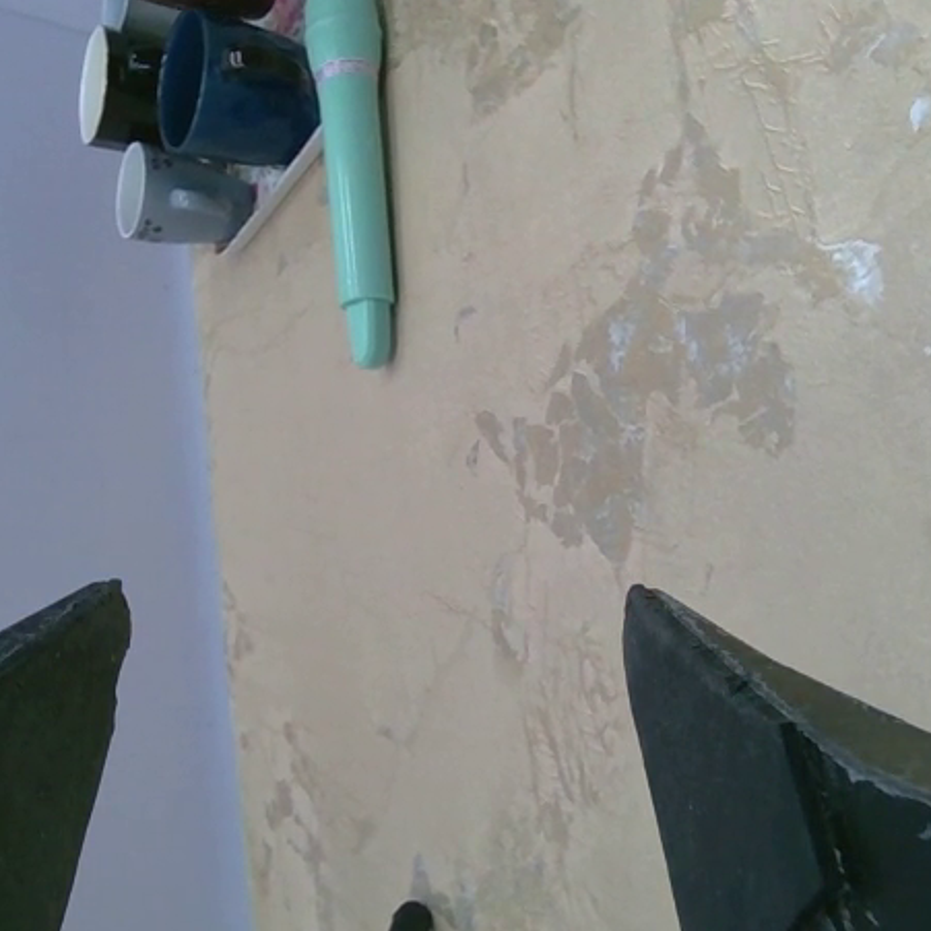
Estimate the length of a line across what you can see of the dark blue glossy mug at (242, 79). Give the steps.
Actual size ≈ 8.3 cm
Opposite edges: (229, 162), (251, 25)
Size in pixels = √((251 − 229)² + (162 − 25)²) = 139 px
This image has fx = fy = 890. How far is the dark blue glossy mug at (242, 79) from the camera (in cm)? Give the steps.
Distance = focal length × actual size / size in pixels = 890 × 8.3 / 139 = 53.1 cm
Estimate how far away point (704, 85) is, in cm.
32.9
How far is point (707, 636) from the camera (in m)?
0.115
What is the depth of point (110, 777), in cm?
66.2
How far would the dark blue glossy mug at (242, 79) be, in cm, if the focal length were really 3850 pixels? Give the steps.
Distance = focal length × actual size / size in pixels = 3850 × 8.3 / 139 = 229.9 cm
